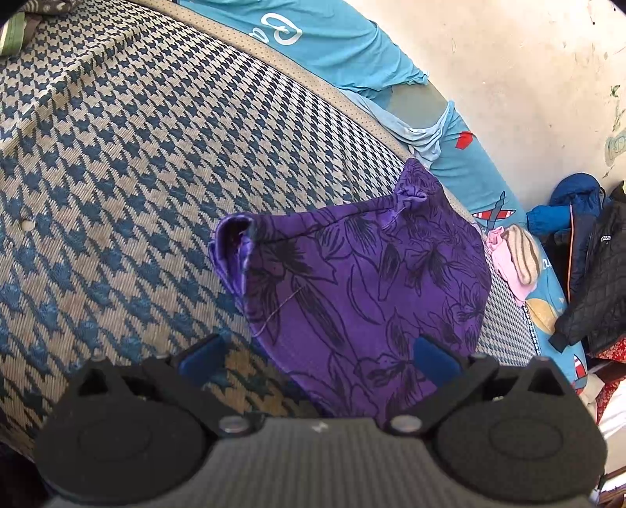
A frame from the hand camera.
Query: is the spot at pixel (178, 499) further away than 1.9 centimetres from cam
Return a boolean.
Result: True
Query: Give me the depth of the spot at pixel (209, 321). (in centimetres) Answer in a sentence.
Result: Along the camera's viewing axis, the spot at pixel (209, 321) is 15.4 centimetres out.
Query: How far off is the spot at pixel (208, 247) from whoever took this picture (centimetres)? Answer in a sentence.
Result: In this image, the depth of the spot at pixel (208, 247) is roughly 17.7 centimetres.
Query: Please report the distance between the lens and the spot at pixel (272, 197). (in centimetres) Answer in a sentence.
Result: The range from the camera to the spot at pixel (272, 197) is 24.7 centimetres.
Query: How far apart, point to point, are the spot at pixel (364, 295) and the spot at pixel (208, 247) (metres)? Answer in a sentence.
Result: In the real scene, the spot at pixel (364, 295) and the spot at pixel (208, 247) are separated by 0.127 metres, point to point.
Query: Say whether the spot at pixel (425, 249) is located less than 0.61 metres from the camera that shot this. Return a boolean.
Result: True
